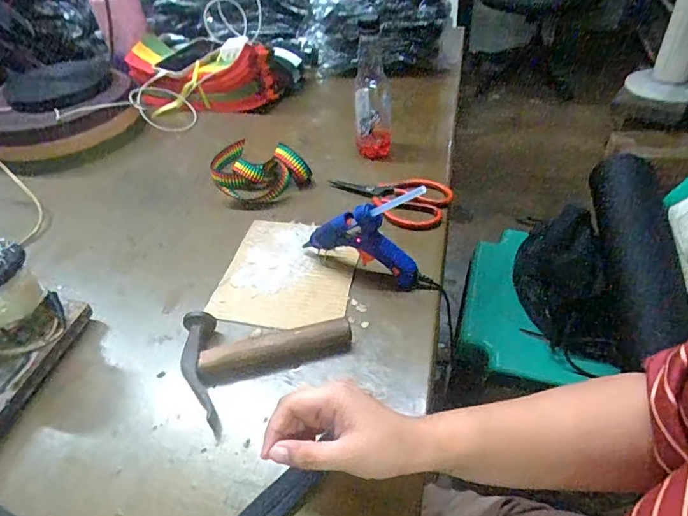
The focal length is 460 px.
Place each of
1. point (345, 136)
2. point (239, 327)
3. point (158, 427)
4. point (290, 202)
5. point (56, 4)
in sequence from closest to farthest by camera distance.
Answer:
1. point (158, 427)
2. point (239, 327)
3. point (290, 202)
4. point (345, 136)
5. point (56, 4)

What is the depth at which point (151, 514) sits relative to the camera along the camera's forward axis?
0.37m

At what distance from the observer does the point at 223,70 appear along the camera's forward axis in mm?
818

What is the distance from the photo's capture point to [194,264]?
576mm

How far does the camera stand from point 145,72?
85.8cm

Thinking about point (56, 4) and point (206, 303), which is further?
point (56, 4)

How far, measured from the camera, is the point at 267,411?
1.411 feet

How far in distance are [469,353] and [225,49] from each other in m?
0.71

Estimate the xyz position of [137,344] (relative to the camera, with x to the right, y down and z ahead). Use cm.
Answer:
(-22.1, 9.3, 49.7)

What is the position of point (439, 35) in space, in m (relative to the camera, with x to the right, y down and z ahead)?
(0.181, -0.422, 0.879)

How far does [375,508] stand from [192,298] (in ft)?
1.00

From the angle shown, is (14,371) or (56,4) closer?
(14,371)

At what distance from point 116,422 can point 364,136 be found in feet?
1.66

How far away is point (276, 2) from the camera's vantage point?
0.87m

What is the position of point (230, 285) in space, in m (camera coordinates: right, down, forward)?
(-0.134, 0.033, 0.543)

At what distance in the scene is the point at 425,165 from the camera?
747 millimetres

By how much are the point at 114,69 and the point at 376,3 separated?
49.0 cm

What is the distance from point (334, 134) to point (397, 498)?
1.960ft

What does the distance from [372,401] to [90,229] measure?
19.17 inches

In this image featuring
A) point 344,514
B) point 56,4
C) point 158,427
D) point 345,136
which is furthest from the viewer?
point 56,4

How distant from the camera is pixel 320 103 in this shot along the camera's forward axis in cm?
97.7

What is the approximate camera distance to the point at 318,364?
0.46 m

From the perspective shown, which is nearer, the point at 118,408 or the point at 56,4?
the point at 118,408
